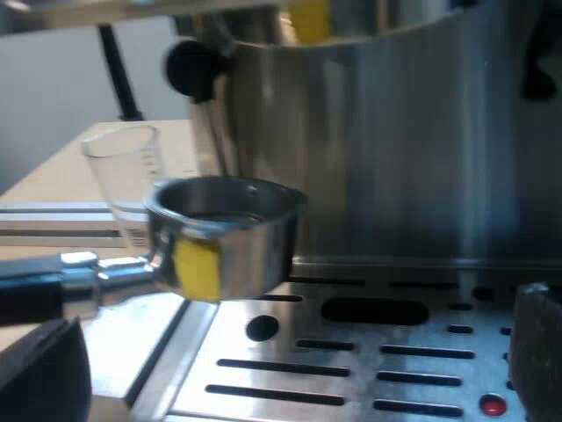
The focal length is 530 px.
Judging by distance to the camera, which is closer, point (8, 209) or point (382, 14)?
point (382, 14)

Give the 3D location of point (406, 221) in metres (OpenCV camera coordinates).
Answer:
(0.064, 0.000, 0.294)

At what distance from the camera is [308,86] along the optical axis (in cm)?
26.6

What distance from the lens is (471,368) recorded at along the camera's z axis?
0.24m

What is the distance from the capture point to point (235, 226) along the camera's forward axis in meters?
0.19

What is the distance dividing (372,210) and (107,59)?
72.7cm

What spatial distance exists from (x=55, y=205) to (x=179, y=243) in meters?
0.35

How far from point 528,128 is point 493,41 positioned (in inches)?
1.75

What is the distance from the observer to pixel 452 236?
292mm

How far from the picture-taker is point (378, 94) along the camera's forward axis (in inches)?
10.21

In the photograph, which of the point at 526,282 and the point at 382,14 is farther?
the point at 526,282

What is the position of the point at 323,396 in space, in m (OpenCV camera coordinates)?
(0.015, 0.078, 0.239)

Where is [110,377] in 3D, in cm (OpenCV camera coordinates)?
(-9.1, 8.0, 27.5)

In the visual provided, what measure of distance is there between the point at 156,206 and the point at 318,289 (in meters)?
0.12

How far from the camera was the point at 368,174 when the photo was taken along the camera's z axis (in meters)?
0.28

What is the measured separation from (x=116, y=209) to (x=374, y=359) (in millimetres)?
229

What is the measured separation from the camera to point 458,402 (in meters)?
0.23

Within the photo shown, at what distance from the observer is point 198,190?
9.63 inches

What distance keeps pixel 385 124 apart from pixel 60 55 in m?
1.07

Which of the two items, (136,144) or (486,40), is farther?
(136,144)

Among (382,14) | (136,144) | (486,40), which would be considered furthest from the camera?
(136,144)

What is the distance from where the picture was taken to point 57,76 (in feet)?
3.88

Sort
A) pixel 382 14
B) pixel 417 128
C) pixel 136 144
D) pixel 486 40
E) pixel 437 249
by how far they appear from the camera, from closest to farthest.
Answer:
pixel 382 14
pixel 486 40
pixel 417 128
pixel 437 249
pixel 136 144
